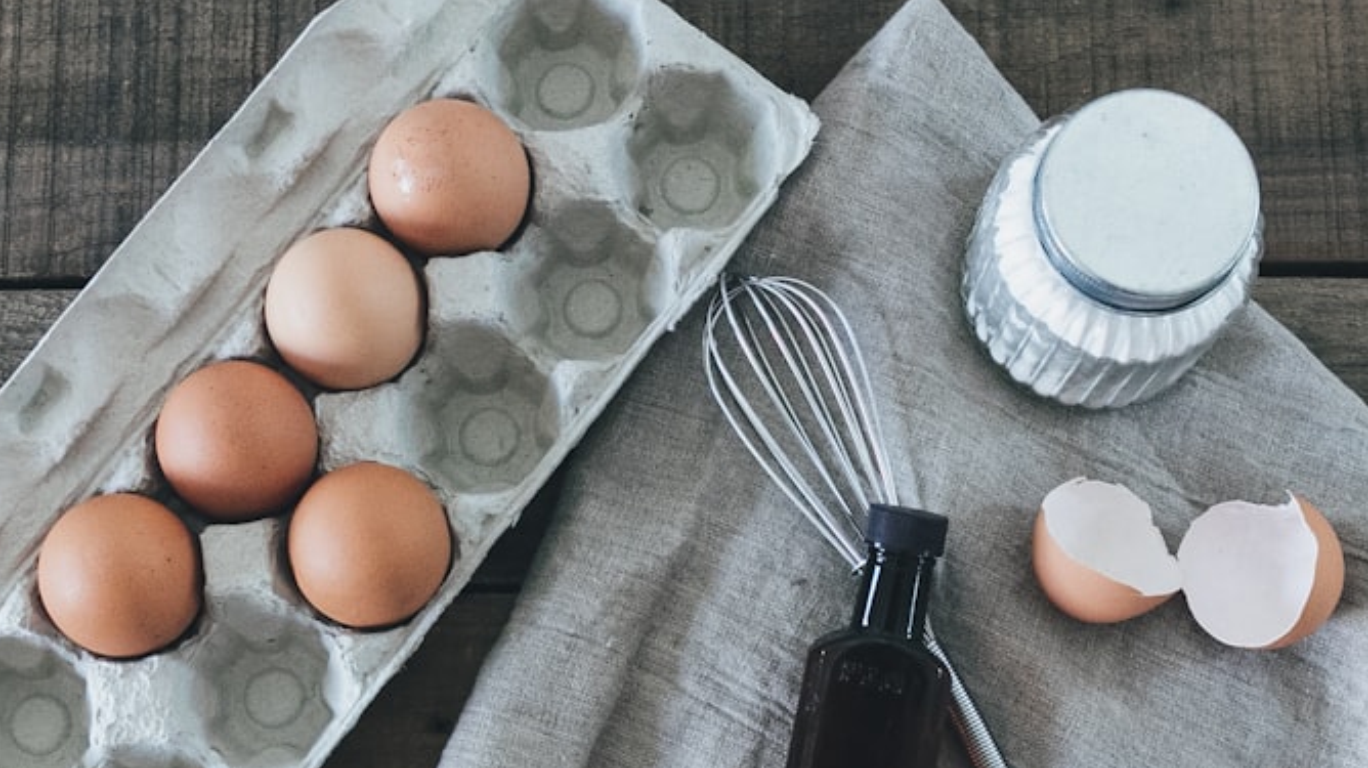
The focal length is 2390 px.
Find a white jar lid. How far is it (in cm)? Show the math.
Location: (1145, 199)
Opposite edges: (1037, 175), (1256, 226)
Size in the image = √((1256 − 1037)² + (226 − 175)²) = 225 px
Actual size ≈ 5.9 cm
Depth = focal length × actual size / size in the image = 2390 × 5.9 / 225 = 62.7 cm
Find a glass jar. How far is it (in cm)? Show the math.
Location: (1113, 248)
Opposite edges: (1018, 379), (1211, 113)
Size in the image = √((1211 − 1018)² + (379 − 113)²) = 329 px
Actual size ≈ 8.6 cm
Depth = focal length × actual size / size in the image = 2390 × 8.6 / 329 = 62.5 cm
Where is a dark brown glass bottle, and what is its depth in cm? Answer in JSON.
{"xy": [865, 740], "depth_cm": 64.8}
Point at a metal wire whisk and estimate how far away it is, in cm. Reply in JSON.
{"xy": [838, 472], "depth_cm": 68.1}
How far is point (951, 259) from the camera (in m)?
0.690
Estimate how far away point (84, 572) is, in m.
0.633
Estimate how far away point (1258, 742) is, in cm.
67.8
